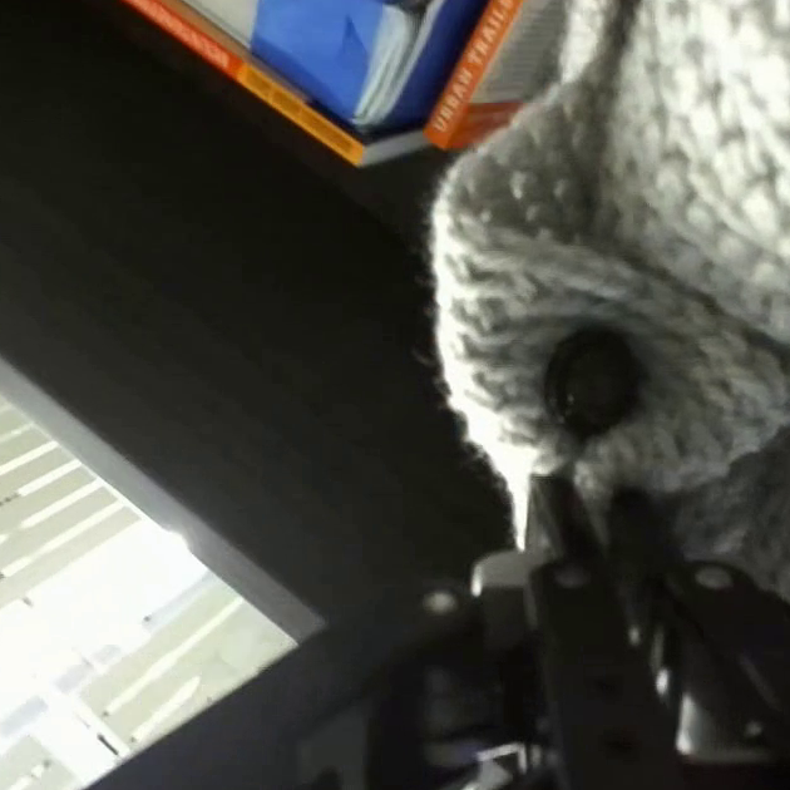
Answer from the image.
### Edge to edge, how wide is the dark button? Answer in meters. Format: JSON
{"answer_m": 0.016}

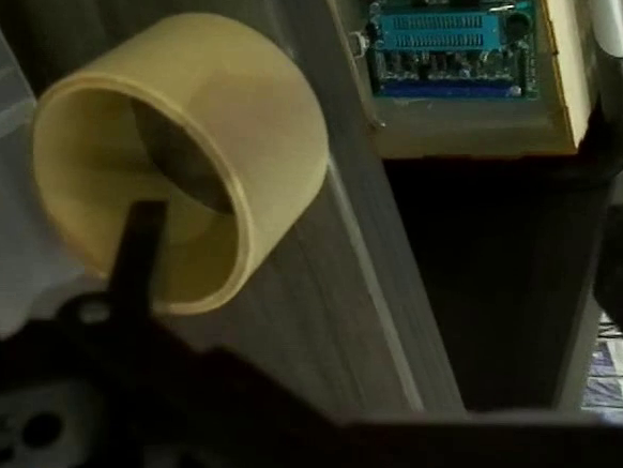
### Edge to edge, how wide is the beige tape roll? Answer in meters. Format: JSON
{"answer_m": 0.059}

